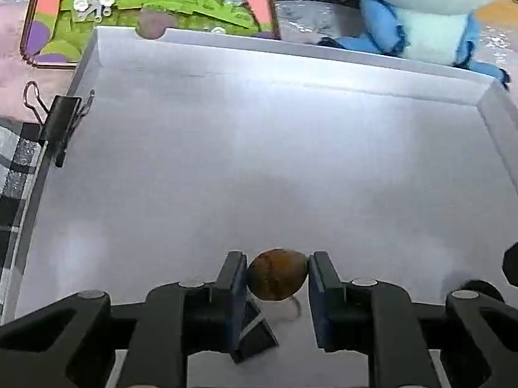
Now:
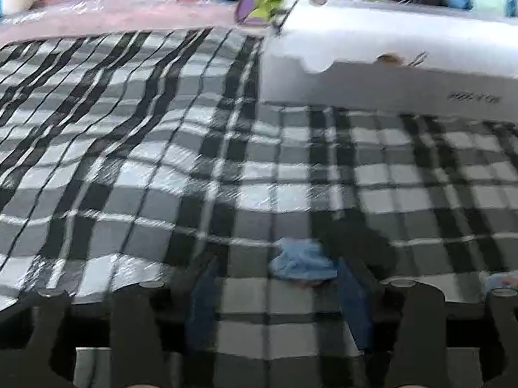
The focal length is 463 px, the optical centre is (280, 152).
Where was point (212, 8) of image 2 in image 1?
[1, 13]
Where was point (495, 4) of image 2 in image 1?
[443, 45]
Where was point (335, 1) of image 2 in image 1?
[178, 34]
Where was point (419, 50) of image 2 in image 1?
[306, 164]
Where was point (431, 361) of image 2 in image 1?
on the gripper
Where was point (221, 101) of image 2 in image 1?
out of view
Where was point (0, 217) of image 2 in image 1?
out of view
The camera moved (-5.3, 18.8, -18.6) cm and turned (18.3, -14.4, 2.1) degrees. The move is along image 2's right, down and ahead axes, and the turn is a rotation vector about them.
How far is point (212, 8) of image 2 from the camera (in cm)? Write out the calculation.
Match in image 1: (1, 13)
Lens distortion: too large to triangulate
Depth by eye ≈ 54.8 cm
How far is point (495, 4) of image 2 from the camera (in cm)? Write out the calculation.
Match in image 1: (443, 45)
Lens distortion: too large to triangulate
Depth by eye ≈ 48.3 cm
